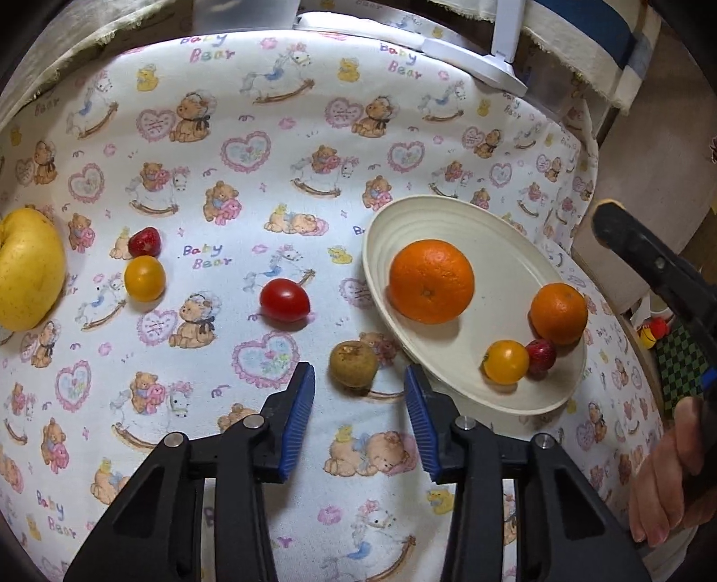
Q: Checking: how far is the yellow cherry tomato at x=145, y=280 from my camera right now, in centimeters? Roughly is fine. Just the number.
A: 12
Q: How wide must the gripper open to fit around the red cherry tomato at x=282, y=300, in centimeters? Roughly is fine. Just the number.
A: 3
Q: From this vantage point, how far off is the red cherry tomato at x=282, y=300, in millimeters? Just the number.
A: 142
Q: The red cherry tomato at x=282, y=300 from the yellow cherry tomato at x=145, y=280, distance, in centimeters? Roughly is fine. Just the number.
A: 9
